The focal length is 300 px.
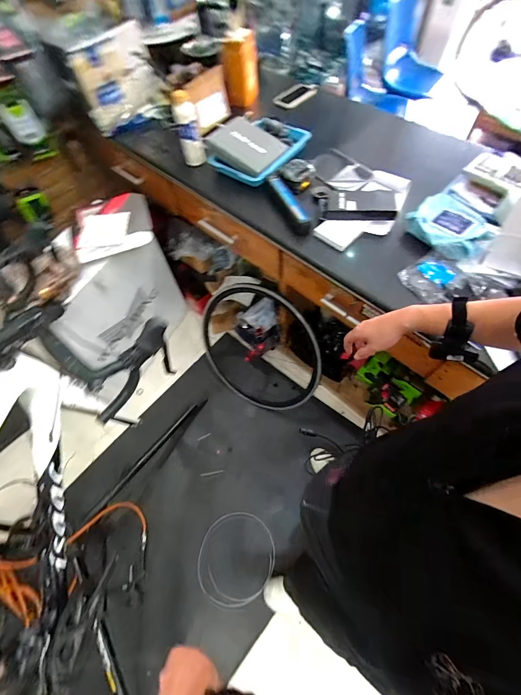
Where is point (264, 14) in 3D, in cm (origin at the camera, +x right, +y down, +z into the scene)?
(2.3, -211.7, 190.2)

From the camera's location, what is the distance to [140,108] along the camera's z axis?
1296 millimetres

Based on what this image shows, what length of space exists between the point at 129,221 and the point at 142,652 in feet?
5.339

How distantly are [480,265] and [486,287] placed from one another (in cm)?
7.7

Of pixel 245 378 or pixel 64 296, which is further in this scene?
pixel 245 378

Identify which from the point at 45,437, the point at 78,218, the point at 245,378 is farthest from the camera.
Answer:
the point at 245,378

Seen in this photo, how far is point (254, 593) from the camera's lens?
1.190 m

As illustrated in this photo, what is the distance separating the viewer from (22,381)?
2.175 ft

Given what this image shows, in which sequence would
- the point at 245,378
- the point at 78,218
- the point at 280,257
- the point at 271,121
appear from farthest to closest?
the point at 245,378
the point at 78,218
the point at 271,121
the point at 280,257

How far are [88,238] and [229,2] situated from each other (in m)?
1.038

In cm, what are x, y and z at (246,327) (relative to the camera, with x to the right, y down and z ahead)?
(-7.0, -9.4, 146.0)

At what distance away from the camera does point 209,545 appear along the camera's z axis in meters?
1.278

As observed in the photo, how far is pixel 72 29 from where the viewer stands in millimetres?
1131

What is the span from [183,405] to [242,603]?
2.803ft

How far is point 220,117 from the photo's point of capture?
1.248 meters

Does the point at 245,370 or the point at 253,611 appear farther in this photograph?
the point at 245,370

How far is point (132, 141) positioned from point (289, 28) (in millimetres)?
1748

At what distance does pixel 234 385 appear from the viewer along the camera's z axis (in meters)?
1.579

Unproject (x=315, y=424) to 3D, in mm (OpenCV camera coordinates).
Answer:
(271, 378, 1476)

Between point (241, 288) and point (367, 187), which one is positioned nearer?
point (367, 187)

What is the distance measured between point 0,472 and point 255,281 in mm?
1656

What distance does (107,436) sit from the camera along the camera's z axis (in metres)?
1.607

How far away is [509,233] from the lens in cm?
72.8
